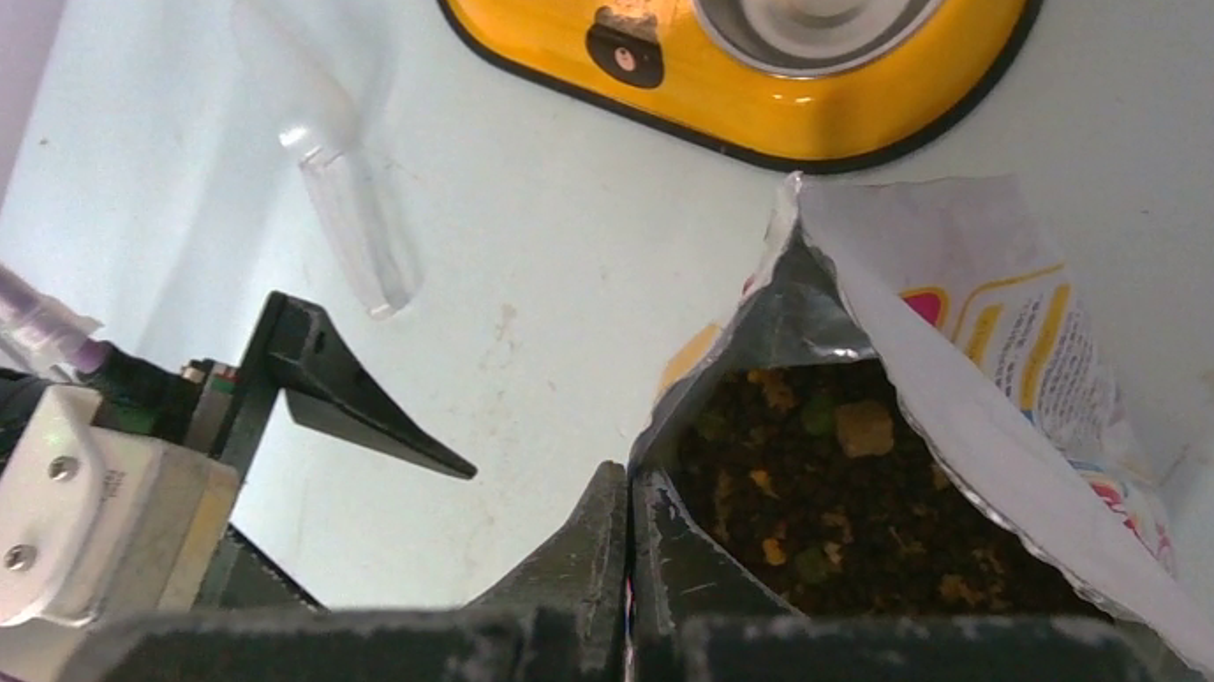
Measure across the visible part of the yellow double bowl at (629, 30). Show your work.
Physical size ~ 29.6 cm
Edge pixels: (499, 66), (1006, 66)
Size in the image = 1006 - 499 = 507 px
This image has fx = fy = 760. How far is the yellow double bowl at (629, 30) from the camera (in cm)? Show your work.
Distance from the camera = focal length * physical size / size in the image = 760 * 29.6 / 507 = 44.4 cm
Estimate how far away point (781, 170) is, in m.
0.424
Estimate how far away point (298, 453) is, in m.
0.564
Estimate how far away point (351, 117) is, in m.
0.530
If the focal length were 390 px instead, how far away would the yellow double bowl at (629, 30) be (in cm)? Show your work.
Distance from the camera = focal length * physical size / size in the image = 390 * 29.6 / 507 = 22.8 cm
